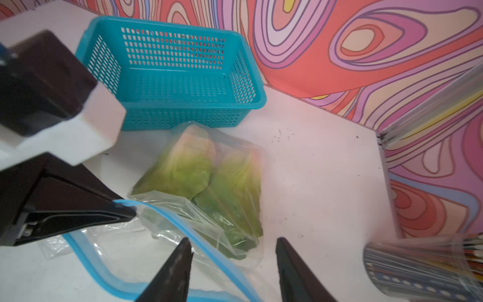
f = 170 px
(1) How far in the gripper's pointing direction does the pencil cup at (418,272) lie beyond the fingertips? Answer in a sentence.
Solution: It's 9.2 cm.
(2) how far to strafe and how far to raise or lower to aim at the pencil cup at (418,272)
Tell me briefly.
Solution: 27.8 cm to the right and 17.9 cm down.
